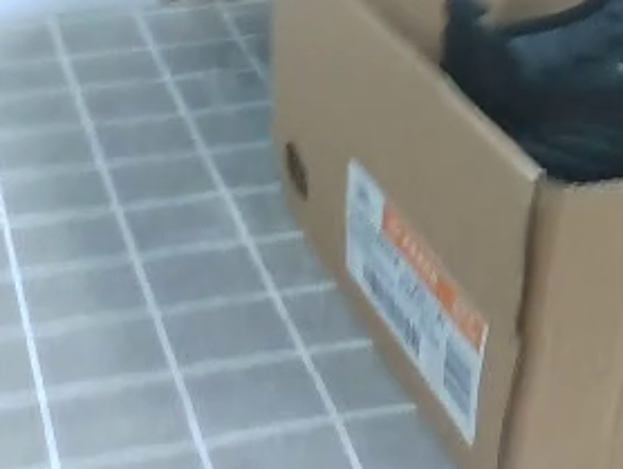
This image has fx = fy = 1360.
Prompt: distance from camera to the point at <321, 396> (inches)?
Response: 19.0

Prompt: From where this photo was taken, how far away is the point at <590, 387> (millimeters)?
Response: 409

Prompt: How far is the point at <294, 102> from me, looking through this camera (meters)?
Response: 0.547

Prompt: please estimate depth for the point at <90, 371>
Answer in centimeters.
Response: 49.2

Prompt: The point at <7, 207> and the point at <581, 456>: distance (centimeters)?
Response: 27.8

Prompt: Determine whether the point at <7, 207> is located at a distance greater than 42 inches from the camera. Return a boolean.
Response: False

